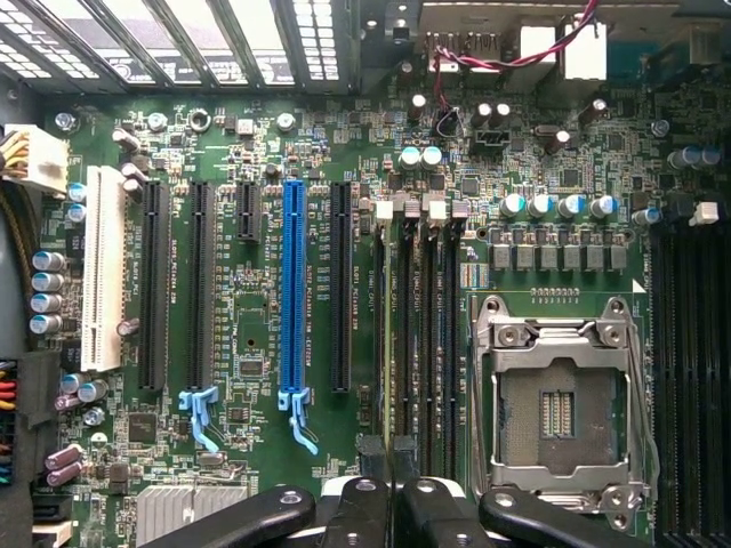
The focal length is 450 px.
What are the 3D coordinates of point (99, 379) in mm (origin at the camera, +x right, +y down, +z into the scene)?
(-117, 45, 198)

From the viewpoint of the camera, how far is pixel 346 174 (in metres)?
0.204

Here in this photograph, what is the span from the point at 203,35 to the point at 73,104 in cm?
8.6

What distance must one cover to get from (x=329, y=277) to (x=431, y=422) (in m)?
0.078

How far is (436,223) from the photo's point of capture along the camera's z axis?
18.8 centimetres

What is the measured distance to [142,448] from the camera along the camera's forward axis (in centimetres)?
19.8

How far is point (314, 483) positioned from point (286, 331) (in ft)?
0.226

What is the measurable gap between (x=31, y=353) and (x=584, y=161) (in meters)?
0.255

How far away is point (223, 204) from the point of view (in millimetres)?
203

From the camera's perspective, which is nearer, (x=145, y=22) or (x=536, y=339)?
(x=145, y=22)

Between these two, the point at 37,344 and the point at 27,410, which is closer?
the point at 27,410

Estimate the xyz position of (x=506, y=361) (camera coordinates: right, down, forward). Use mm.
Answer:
(61, 35, 193)

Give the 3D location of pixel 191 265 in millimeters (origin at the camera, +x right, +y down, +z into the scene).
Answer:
(-76, -6, 198)

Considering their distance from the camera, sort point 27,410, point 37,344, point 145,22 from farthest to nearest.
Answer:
point 37,344
point 27,410
point 145,22

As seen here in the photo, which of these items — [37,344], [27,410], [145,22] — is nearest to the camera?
[145,22]

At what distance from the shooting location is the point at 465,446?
7.76 inches

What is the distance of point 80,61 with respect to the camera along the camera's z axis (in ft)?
0.585

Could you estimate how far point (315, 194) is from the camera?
0.203 m

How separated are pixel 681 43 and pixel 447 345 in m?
0.162

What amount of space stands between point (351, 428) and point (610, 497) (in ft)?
0.380

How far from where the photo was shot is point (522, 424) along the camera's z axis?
19.6 cm

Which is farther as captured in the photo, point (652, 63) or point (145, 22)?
point (652, 63)

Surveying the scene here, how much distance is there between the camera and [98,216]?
0.623 feet
